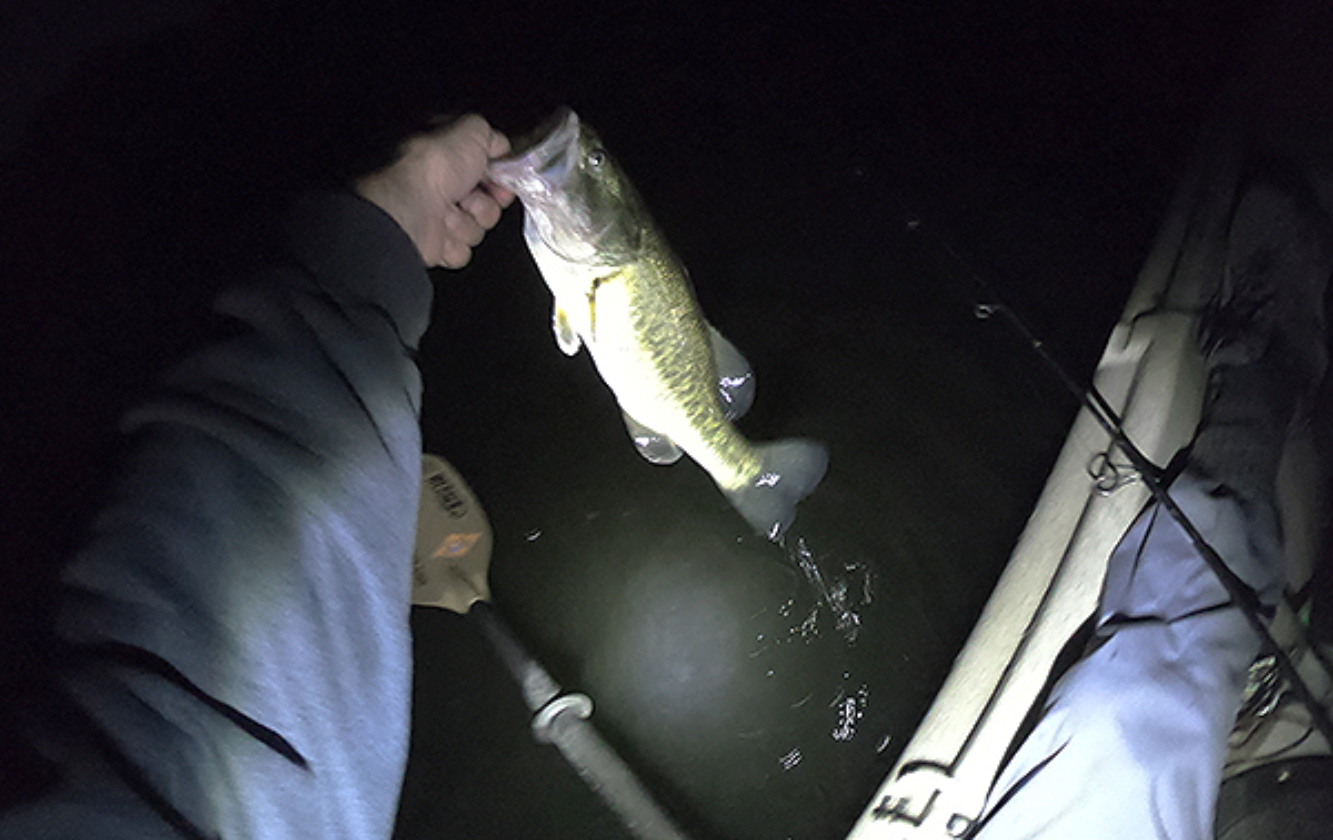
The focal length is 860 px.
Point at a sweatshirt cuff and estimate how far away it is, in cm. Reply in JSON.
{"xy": [361, 256], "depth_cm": 52.8}
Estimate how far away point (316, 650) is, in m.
0.43
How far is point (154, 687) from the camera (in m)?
0.37
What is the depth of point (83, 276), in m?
0.68
